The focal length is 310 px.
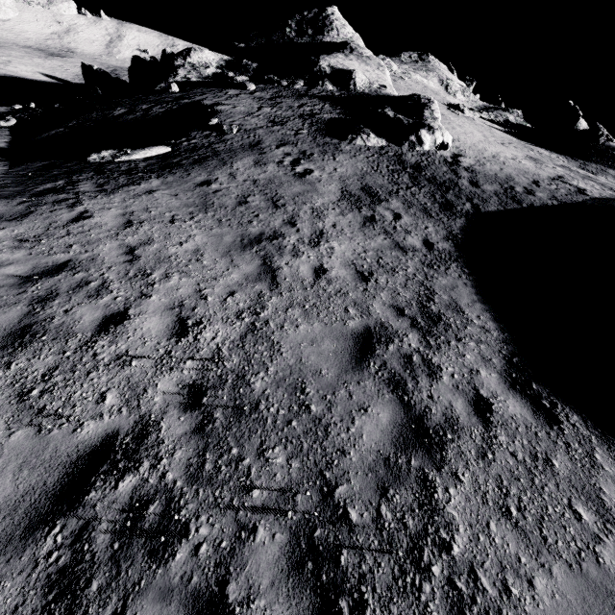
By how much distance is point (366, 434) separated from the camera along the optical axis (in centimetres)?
396

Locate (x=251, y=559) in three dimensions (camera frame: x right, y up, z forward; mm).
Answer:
(-530, -2378, 2898)

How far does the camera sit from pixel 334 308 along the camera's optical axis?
603cm

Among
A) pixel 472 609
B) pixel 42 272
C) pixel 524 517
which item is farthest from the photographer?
pixel 42 272

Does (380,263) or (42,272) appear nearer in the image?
(42,272)

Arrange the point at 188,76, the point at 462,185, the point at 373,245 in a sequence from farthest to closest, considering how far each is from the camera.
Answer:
1. the point at 188,76
2. the point at 462,185
3. the point at 373,245

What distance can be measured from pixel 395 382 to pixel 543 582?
2.48 meters

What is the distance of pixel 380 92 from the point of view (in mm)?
26844

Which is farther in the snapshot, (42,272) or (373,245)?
(373,245)

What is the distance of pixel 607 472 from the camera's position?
4.00 m

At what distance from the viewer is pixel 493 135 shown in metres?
28.8

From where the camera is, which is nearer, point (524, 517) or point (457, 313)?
point (524, 517)

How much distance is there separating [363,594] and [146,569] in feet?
6.50

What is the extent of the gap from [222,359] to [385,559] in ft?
10.4

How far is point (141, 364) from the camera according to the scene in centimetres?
439

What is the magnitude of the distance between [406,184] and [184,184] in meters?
8.99

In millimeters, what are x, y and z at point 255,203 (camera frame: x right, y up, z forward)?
(-1635, 3256, 9602)

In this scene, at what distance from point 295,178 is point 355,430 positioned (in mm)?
10413

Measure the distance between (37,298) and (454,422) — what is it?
673 cm

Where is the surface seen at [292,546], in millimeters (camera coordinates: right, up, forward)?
(-145, -2331, 3002)

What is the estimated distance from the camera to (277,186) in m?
11.0

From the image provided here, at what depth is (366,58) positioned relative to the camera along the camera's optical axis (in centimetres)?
3161

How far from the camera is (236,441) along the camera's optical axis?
12.3ft
